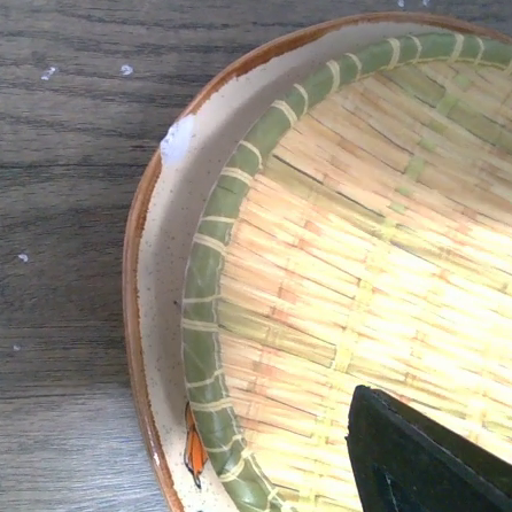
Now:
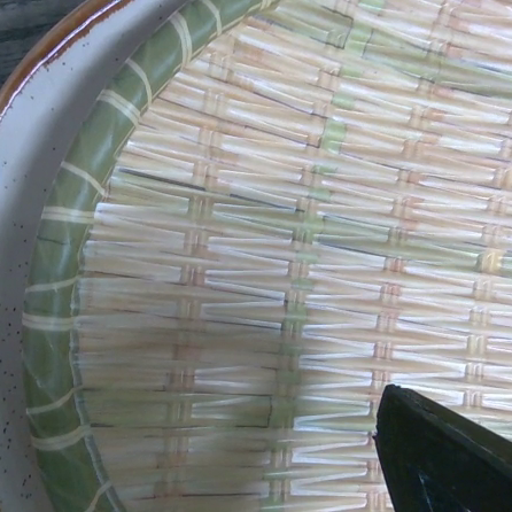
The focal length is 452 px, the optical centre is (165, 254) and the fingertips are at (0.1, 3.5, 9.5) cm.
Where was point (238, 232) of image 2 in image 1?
[336, 220]
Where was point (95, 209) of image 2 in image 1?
[254, 177]
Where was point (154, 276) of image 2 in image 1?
[277, 234]
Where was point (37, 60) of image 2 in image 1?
[233, 72]
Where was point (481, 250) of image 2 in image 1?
[509, 278]
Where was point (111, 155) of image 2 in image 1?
[274, 143]
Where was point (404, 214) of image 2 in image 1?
[456, 237]
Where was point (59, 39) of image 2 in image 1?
[250, 61]
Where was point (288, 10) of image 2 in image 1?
[403, 75]
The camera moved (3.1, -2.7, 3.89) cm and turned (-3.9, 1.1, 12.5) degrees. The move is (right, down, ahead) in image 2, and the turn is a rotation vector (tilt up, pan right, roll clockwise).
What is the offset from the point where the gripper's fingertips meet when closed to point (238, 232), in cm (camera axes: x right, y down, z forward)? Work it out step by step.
Same point in image 1: (336, 220)
Lens distortion: small
With the camera's turn undone = (336, 220) rotated by (3.9, -1.1, -12.5) degrees = (313, 154)
Disparity in y = 154 - 232 = -78 px
Pixels from centre = 154 - 254 = -100 px
Depth = (focal length * move down - pixels from centre * move ahead) / disparity = (452 * (-2.7) - (-100) * 3.89) / (-78) = (-1220.4 - (-389)) / (-78) = -831.4 / (-78) = 10.7 cm
Right of the camera = (x - centre x) * depth / focal length = (238 - 165) * 10.7 / 452 = 1.7 cm
Down from the camera = (y - centre y) * depth / focal length = (232 - 254) * 10.7 / 452 = -0.5 cm
Offset = (right, down, depth) - fingertips = (1.7, -0.5, 10.7) - (0.1, 3.5, 9.5) = (1.6, -4.0, 1.2) cm
Is that point where the fingertips would close? no
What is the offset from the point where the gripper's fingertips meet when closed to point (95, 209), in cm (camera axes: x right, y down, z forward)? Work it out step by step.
Same point in image 1: (254, 177)
Lens distortion: small
With the camera's turn undone = (254, 177) rotated by (3.9, -1.1, -12.5) degrees = (224, 129)
Disparity in x = 224 - 95 = 129 px
Pixels from centre = 224 - 165 = 59 px
Depth = (focal length * move right - pixels from centre * move ahead) / disparity = (452 * 3.1 - 59 * 3.89) / 129 = (1401.2 - 229.51) / 129 = 1171.69 / 129 = 9.1 cm
Right of the camera = (x - centre x) * depth / focal length = (95 - 165) * 9.1 / 452 = -1.4 cm
Down from the camera = (y - centre y) * depth / focal length = (209 - 254) * 9.1 / 452 = -0.9 cm
Offset = (right, down, depth) - fingertips = (-1.4, -0.9, 9.1) - (0.1, 3.5, 9.5) = (-1.5, -4.4, -0.4) cm
Is that point where the fingertips would close? no
